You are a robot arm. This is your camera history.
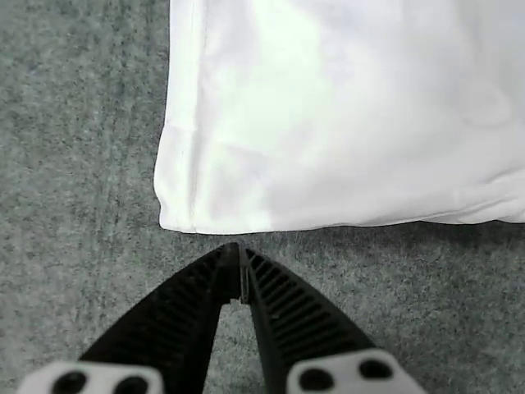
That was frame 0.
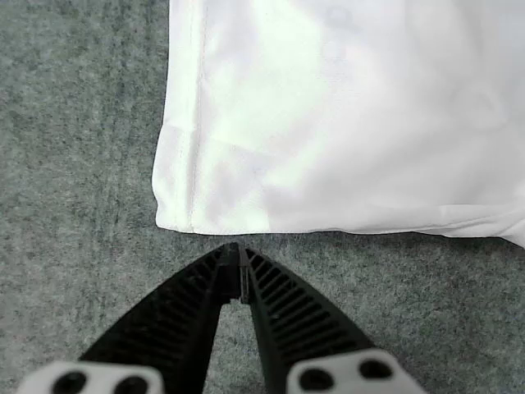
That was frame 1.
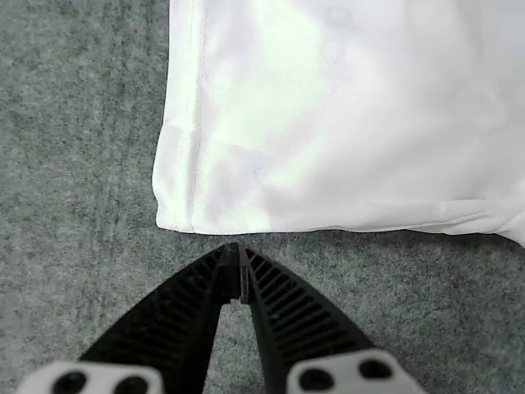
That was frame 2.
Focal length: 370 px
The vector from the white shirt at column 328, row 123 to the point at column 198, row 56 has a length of 70 mm.
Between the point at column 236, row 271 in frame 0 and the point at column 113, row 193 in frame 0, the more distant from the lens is the point at column 113, row 193 in frame 0.
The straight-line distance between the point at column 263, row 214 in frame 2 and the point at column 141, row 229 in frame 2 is 68 mm.
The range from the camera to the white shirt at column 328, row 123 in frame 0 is 183 mm.
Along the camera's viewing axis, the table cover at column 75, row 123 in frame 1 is 193 mm out.
